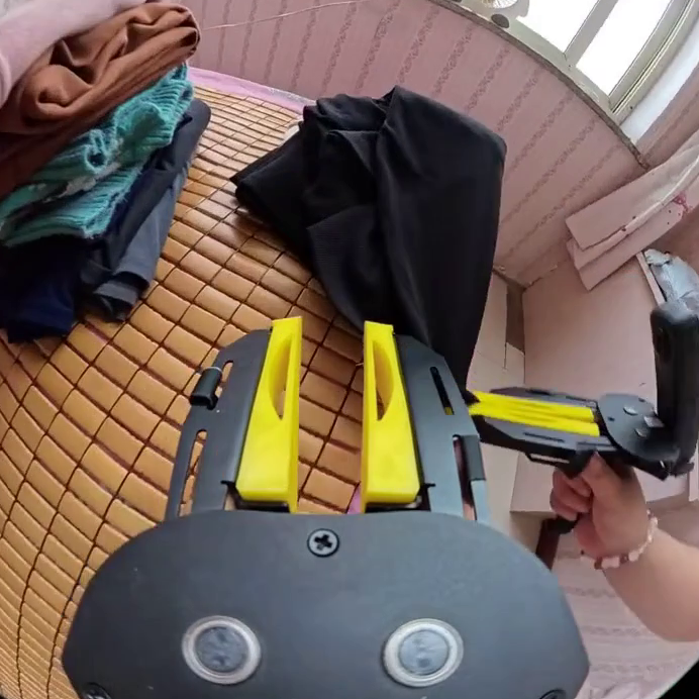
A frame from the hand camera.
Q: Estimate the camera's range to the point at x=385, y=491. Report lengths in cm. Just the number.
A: 6.5
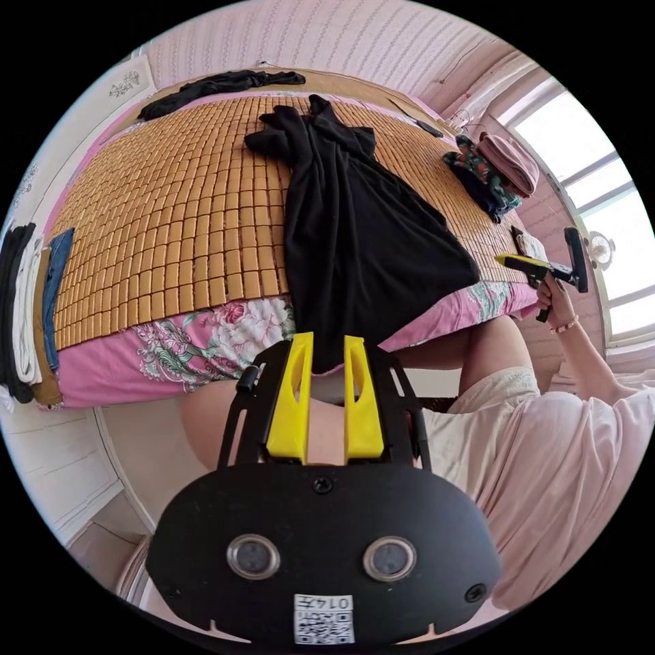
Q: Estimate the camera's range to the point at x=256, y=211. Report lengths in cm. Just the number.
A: 29.7
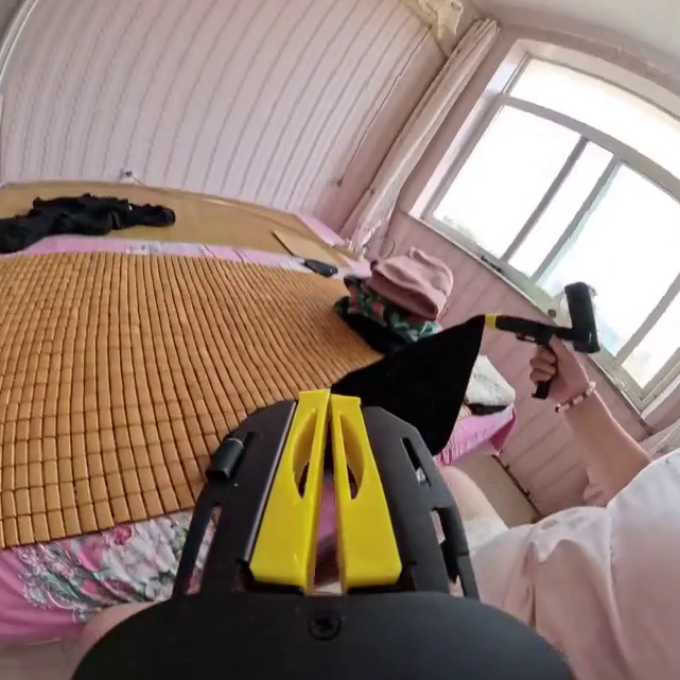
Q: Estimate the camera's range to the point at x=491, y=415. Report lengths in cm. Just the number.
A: 119.6
